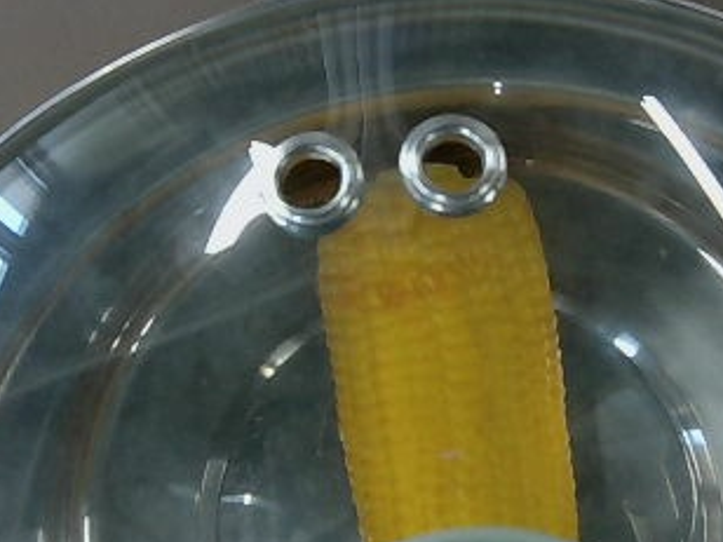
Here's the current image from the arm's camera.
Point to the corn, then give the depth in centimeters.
(x=454, y=383), 22.1 cm
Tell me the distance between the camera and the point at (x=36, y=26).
approx. 32.0 cm
